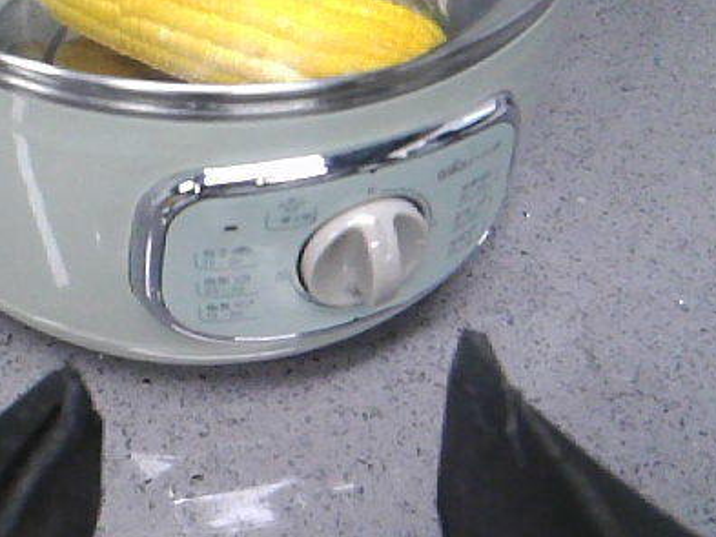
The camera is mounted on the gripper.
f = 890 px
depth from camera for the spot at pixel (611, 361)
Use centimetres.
33.7 cm

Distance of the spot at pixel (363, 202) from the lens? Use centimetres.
23.5 cm

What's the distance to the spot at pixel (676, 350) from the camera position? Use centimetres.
34.4 cm

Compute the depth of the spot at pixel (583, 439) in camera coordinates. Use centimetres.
31.6 cm

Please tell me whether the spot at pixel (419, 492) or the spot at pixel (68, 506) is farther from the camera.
The spot at pixel (419, 492)

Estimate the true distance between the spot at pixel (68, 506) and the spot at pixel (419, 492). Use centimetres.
20.8 cm

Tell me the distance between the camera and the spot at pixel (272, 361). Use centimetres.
32.1 cm

